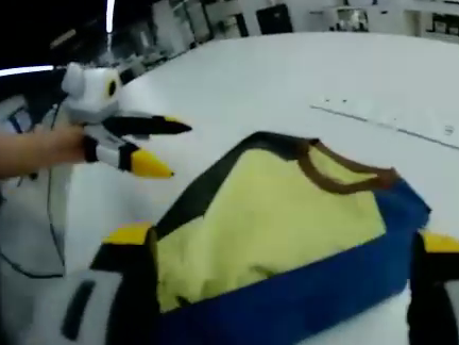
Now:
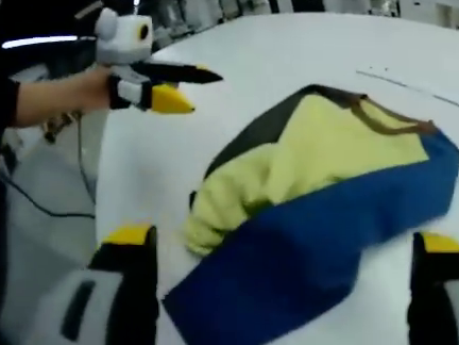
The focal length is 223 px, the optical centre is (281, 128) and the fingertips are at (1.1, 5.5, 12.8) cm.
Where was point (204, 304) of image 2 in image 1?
out of view
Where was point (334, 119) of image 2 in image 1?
[277, 176]
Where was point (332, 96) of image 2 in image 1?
[277, 145]
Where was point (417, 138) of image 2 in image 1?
[373, 198]
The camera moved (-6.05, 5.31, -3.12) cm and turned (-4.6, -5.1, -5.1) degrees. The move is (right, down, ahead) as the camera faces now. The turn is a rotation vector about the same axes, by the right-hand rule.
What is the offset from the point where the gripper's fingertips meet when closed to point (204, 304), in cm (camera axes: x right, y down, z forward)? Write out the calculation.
Same point in image 1: out of view, so can't triangulate
Estimated depth ~ 12.3 cm
Right of the camera ~ -5.8 cm
Down from the camera ~ 13.4 cm
From the fingertips = (right, down, depth) - fingertips = (-5.8, 13.4, 12.3) - (1.1, 5.5, 12.8) = (-6.9, 7.9, -0.5) cm
Between the fingers? no
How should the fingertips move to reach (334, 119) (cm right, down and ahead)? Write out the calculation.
Same point in image 1: (277, 176)
Lens distortion: small
With the camera's turn undone = (277, 176) rotated by (4.6, 5.1, 5.1) degrees = (293, 158)
Parallax in x = 293 - 334 = -41 px
Pixels from centre = 293 - 281 = 12 px
Depth = (focal length * move right - pixels from centre * move ahead) / parallax = (223 * (-6.05) - 12 * (-3.12)) / (-41) = (-1349.15 - (-37.44)) / (-41) = -1311.71 / (-41) = 32.0 cm
Right of the camera ~ 7.8 cm
Down from the camera ~ -1.2 cm
From the fingertips = (right, down, depth) - fingertips = (7.8, -1.2, 32.0) - (1.1, 5.5, 12.8) = (6.7, -6.7, 19.2) cm
Between the fingers? no
